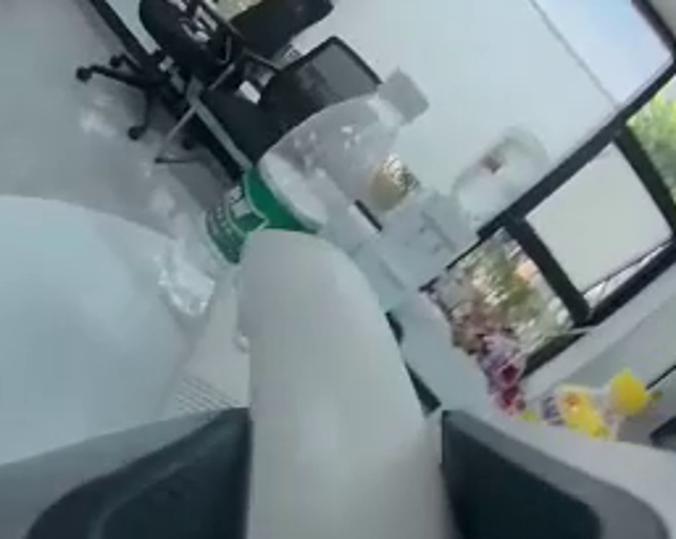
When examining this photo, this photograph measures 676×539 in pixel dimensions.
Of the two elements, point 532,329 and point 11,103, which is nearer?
point 11,103

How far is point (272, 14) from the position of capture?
1696mm

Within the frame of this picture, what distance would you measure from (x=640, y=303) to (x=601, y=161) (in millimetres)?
902

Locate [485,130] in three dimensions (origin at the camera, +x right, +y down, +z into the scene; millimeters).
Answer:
(880, -814, 2162)

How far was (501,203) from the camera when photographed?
178.3 cm

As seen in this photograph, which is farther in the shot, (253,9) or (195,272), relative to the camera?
(253,9)

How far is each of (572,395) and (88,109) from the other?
6.096 ft

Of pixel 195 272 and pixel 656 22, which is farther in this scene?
pixel 656 22

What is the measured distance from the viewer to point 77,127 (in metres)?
1.32

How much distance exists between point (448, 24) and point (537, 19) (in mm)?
547

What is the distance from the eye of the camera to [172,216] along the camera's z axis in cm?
152.1

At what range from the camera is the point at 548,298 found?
236.5 cm

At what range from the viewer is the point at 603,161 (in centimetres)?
207.8

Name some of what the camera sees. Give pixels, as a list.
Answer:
- handset (324, 377)

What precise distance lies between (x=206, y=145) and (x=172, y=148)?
0.30m

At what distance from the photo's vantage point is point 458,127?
218.7 cm

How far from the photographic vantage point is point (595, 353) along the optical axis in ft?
6.87

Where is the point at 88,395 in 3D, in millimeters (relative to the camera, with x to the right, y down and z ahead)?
(-133, 71, 191)
